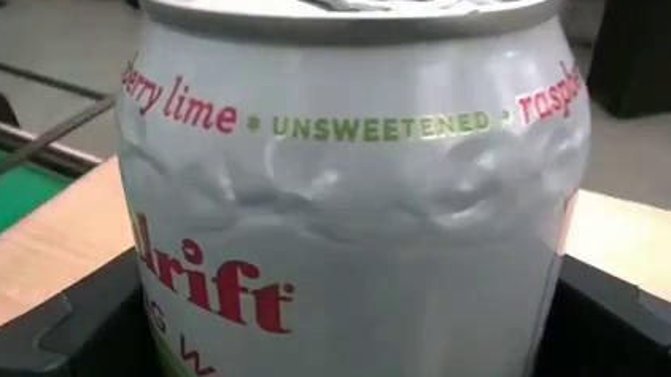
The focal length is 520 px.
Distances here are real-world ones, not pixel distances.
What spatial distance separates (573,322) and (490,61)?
4.8 centimetres

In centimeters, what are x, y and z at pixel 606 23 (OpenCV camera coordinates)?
(107.7, -66.1, 211.1)

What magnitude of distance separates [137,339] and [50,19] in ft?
13.01

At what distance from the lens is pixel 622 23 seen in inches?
79.61

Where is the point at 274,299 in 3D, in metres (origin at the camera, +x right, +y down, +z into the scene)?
(-0.007, 0.012, 0.054)

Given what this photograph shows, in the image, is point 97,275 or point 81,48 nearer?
point 97,275

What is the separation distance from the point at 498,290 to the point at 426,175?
0.02 m

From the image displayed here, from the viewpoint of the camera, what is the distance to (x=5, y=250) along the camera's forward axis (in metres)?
0.24

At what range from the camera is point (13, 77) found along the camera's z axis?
2.63 m

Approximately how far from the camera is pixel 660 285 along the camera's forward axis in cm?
21.1

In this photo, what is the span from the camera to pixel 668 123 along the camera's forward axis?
2.12 meters

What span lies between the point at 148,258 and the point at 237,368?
0.68 inches

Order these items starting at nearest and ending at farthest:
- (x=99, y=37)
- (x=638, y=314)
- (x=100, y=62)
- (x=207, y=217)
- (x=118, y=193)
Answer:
1. (x=207, y=217)
2. (x=638, y=314)
3. (x=118, y=193)
4. (x=100, y=62)
5. (x=99, y=37)

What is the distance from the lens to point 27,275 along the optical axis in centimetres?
22.6

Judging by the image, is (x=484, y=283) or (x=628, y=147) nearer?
(x=484, y=283)

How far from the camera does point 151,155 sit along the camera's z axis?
0.05 meters

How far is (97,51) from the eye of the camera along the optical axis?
285.4 cm

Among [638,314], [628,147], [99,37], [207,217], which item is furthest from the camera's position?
[99,37]

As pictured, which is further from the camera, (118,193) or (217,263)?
(118,193)

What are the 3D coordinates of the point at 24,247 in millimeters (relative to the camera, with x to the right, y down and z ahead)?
(-150, 29, 239)

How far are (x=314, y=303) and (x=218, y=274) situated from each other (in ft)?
0.04

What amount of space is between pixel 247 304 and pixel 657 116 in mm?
2500

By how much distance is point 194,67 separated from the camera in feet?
0.17
